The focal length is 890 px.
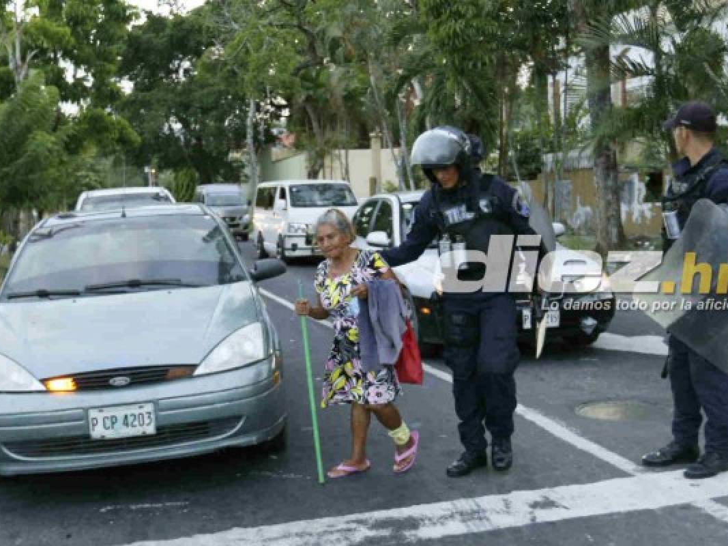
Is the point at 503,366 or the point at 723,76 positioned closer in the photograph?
the point at 503,366

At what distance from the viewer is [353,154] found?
4178 cm

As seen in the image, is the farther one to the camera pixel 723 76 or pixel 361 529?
pixel 723 76

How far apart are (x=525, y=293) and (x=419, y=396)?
187 centimetres

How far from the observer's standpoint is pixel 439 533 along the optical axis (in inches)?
160

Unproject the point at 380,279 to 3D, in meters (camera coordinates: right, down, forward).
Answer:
(0.09, 0.03, 4.72)

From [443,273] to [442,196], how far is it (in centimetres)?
42

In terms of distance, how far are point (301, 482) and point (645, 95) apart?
10056 mm

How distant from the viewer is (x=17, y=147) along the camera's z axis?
1844 cm

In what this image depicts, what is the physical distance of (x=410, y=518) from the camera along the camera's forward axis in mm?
4281

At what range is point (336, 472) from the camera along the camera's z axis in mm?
4924

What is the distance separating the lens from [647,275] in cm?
509

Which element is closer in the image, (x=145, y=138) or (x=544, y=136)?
(x=544, y=136)

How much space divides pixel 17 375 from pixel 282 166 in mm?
46457

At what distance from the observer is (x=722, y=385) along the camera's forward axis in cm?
463

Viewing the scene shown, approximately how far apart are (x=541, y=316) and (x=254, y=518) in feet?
6.30

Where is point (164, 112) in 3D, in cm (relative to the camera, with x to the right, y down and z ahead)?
(-998, -805, 4466)

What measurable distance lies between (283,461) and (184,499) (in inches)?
29.6

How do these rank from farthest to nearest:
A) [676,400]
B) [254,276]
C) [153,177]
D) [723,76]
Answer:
[153,177], [723,76], [254,276], [676,400]

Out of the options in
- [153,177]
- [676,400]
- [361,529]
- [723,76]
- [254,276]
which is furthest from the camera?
[153,177]

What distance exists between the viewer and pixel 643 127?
43.3 ft

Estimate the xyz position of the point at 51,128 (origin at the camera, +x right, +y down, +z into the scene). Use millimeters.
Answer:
(-7735, -3572, 22022)

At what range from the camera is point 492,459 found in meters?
4.93
